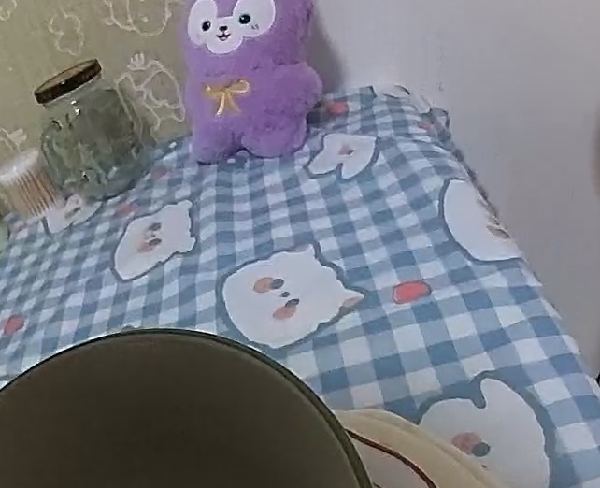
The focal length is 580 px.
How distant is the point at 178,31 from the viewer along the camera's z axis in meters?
0.59

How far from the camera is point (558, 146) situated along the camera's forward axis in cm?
69.8

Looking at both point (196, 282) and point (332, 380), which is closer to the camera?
point (332, 380)

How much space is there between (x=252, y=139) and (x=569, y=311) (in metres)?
0.60

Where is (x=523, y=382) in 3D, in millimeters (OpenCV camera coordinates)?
(108, 63, 256)

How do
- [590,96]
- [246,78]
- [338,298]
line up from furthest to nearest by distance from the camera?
[590,96], [246,78], [338,298]

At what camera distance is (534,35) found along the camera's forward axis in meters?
0.62

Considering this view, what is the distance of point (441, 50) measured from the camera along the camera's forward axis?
0.63 metres

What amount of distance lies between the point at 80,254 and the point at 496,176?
508 mm

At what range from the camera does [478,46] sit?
626mm

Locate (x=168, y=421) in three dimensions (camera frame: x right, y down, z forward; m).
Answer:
(-0.033, 0.042, 0.135)

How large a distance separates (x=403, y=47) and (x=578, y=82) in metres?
0.23

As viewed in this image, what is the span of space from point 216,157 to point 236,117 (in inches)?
2.08

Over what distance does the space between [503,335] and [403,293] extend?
69 mm

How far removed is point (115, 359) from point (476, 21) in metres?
0.61

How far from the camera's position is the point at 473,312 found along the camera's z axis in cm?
30.4

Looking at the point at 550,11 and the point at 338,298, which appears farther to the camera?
the point at 550,11

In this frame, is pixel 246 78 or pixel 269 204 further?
pixel 246 78

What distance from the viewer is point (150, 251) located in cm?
45.9

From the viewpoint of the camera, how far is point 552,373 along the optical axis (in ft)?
0.84

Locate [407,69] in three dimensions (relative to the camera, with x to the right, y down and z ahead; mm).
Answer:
(118, -207, 640)

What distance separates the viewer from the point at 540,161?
711mm

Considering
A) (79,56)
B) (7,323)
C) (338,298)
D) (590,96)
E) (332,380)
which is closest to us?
(332,380)
